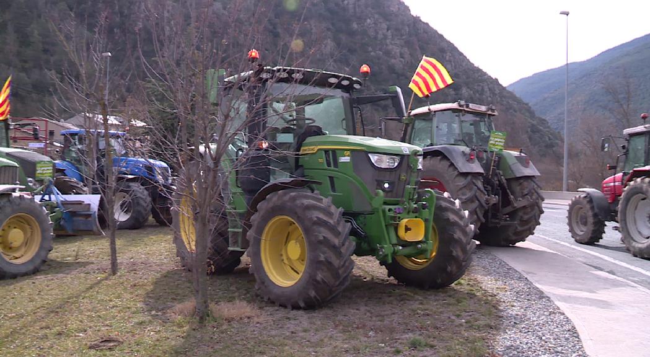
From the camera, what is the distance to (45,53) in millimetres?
49594

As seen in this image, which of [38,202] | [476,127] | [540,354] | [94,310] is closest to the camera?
[540,354]

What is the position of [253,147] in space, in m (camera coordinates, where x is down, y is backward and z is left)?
(-0.31, -5.62, 0.72)

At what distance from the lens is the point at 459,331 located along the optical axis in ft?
16.2

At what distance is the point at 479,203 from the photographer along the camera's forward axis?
9586mm

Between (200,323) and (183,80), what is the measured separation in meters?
2.21

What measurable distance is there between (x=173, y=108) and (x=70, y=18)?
575cm

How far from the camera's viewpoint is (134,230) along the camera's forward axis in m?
13.1

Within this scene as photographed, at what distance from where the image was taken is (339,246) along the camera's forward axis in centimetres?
545

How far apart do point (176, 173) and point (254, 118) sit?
3.47 ft

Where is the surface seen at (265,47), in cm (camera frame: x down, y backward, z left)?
(-143, -608, 65)

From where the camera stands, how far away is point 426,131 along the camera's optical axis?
11.3 metres

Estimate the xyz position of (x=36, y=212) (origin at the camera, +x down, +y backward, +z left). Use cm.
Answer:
(49, -798, 414)

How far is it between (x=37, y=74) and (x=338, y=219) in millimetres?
48720

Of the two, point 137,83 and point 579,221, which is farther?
point 579,221

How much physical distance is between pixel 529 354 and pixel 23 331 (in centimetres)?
431

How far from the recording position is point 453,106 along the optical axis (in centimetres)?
1096

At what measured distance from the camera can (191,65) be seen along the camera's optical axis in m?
4.95

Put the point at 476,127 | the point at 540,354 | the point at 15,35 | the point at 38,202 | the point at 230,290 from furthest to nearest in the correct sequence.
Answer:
the point at 15,35, the point at 476,127, the point at 38,202, the point at 230,290, the point at 540,354

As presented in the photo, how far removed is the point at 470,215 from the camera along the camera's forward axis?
9430mm

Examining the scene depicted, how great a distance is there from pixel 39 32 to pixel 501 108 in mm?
46827

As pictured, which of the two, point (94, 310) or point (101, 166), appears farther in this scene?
point (101, 166)

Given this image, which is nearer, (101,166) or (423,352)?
(423,352)
